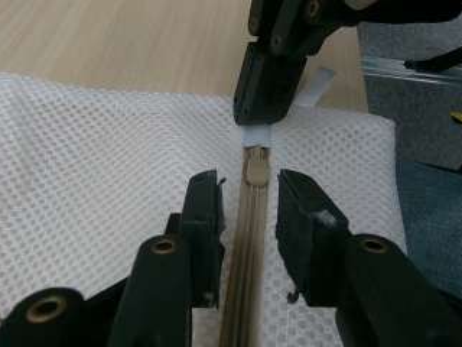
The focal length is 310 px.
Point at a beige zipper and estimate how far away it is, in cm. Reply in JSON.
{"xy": [246, 269], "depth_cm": 13.3}
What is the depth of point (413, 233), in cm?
18.8
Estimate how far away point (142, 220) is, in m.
0.14
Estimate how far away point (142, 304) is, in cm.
5.1
